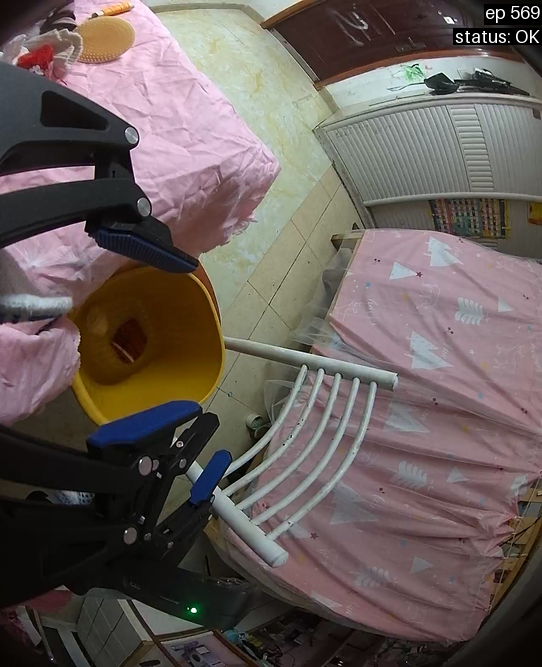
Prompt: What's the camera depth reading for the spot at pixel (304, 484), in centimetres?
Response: 33.4 cm

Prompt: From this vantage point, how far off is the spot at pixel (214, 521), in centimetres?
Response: 102.6 cm

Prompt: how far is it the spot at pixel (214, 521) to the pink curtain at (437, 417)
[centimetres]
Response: 115.5 cm

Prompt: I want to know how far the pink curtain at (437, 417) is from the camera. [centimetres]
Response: 85.6 cm

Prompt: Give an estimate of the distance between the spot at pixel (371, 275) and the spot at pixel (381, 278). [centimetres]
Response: 6.1 cm

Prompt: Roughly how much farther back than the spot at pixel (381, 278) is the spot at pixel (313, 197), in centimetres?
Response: 27.3 cm

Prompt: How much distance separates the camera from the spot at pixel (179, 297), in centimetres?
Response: 39.9 cm

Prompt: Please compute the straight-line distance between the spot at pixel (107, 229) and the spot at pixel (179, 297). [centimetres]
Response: 34.2 cm

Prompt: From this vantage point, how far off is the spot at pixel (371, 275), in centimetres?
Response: 126.4 cm

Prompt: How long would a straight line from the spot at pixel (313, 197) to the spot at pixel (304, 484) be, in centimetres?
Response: 165.2 cm

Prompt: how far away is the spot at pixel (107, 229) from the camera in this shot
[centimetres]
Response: 6.7 cm

